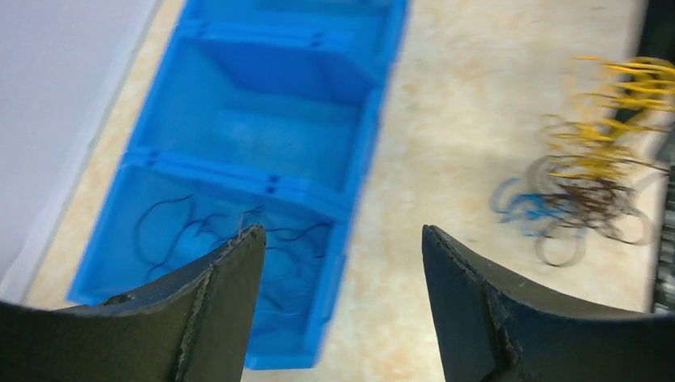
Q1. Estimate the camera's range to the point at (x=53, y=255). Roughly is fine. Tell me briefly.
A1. The point at (x=53, y=255) lies at roughly 49 cm from the camera.

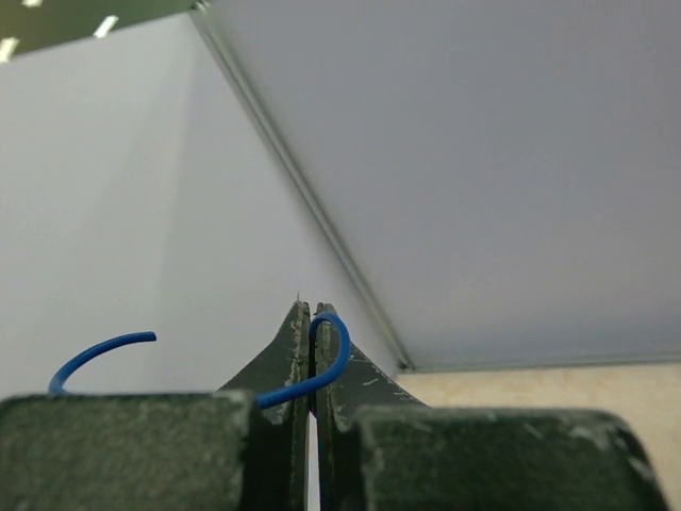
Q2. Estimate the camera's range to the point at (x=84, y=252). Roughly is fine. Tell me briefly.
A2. The point at (x=84, y=252) lies at roughly 66 cm from the camera.

